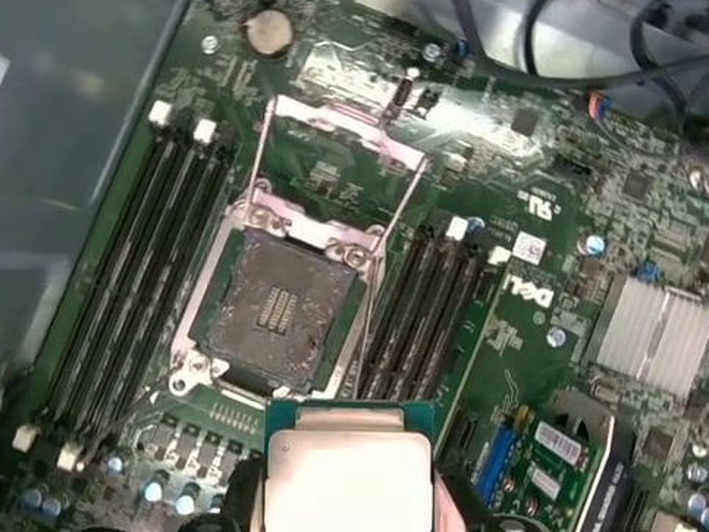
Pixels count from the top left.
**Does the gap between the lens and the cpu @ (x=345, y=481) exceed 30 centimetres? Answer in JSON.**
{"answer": false}

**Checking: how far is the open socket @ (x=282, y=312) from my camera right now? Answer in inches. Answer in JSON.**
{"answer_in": 10.1}

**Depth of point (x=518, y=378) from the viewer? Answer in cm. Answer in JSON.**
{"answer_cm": 26.9}

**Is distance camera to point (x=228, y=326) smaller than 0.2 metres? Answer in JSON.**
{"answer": false}

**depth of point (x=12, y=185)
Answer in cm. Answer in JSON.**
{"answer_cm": 17.9}

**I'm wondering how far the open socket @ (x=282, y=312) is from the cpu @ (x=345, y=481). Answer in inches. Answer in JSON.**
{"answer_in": 4.5}

